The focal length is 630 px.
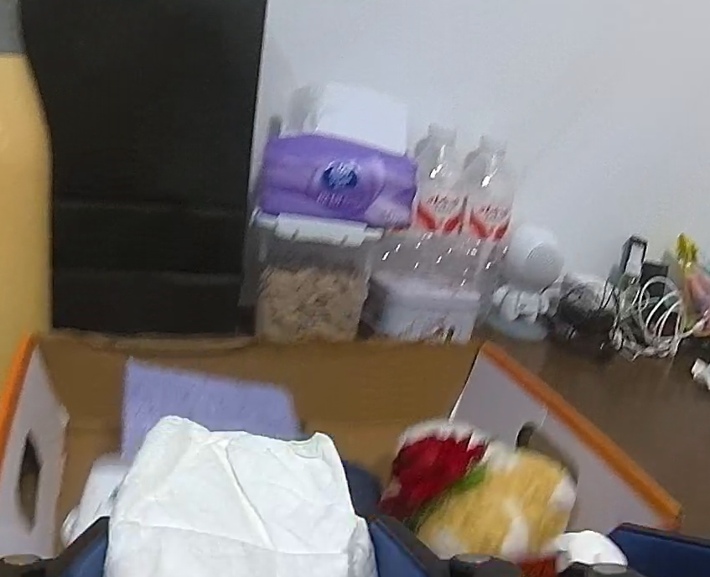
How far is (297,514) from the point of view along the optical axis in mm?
142

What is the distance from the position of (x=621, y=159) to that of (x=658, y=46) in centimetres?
18.3

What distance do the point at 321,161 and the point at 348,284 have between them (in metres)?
0.117

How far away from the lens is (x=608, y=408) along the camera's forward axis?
1.947 feet

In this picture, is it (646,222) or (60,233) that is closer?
(60,233)

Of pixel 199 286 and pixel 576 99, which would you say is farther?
pixel 576 99

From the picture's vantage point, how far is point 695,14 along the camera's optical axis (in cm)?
77.8

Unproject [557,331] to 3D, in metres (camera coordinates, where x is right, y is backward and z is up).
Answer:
(0.261, -0.778, -0.049)

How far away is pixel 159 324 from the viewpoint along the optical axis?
55.5 centimetres

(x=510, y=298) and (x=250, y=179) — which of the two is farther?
(x=510, y=298)

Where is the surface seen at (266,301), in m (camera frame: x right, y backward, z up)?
(-0.082, -0.577, -0.012)

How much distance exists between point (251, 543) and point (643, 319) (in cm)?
78.5

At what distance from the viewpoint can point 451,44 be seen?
68.6 centimetres

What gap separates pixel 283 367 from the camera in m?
0.423

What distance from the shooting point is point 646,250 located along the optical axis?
867 mm

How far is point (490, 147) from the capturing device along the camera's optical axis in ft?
2.333

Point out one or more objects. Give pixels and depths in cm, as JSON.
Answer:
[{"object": "yellow plush toy", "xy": [515, 512], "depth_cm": 29.5}, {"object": "orange cardboard box", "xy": [2, 453], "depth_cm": 24.0}, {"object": "purple cloth", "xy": [204, 403], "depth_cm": 32.3}, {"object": "crumpled white tissue wad", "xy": [233, 571], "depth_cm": 12.0}]

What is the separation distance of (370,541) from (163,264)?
1.473 feet
